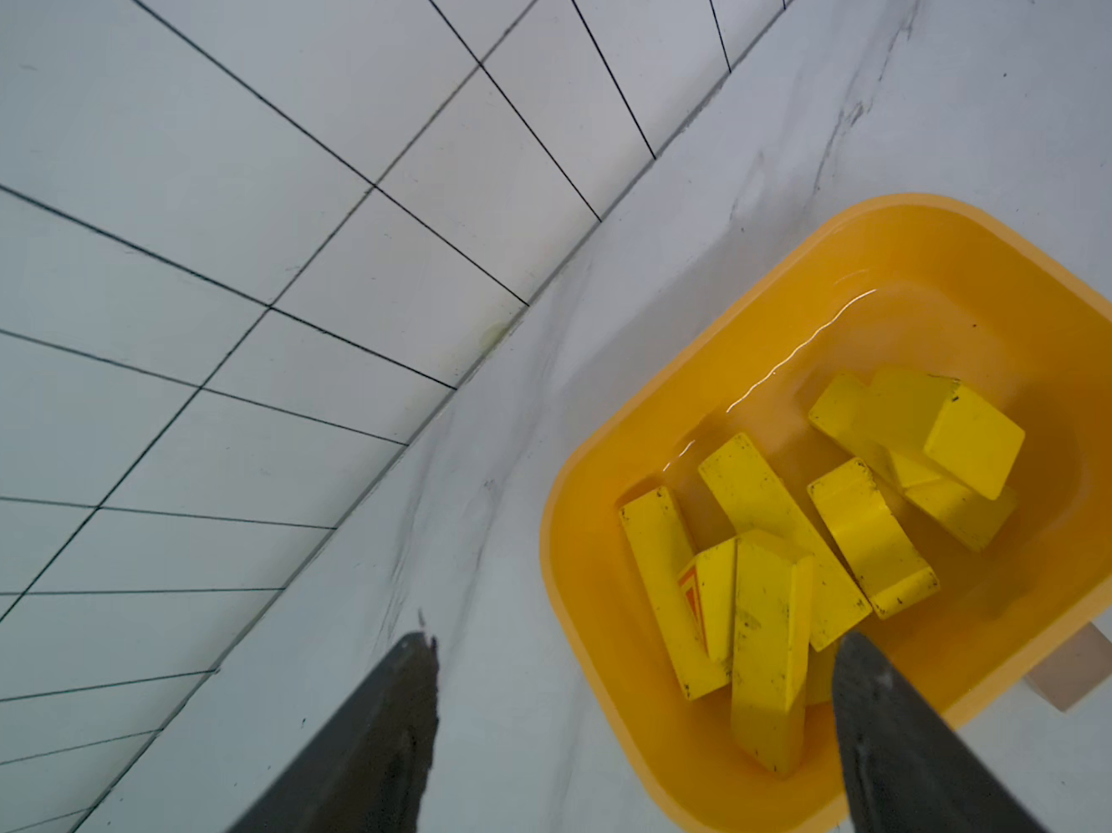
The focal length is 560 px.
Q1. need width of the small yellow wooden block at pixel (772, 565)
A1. roughly 3.2 cm

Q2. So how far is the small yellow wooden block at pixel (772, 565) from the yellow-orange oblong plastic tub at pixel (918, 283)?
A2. roughly 15.6 cm

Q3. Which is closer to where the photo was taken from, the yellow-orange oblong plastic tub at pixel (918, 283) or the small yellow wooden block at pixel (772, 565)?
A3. the small yellow wooden block

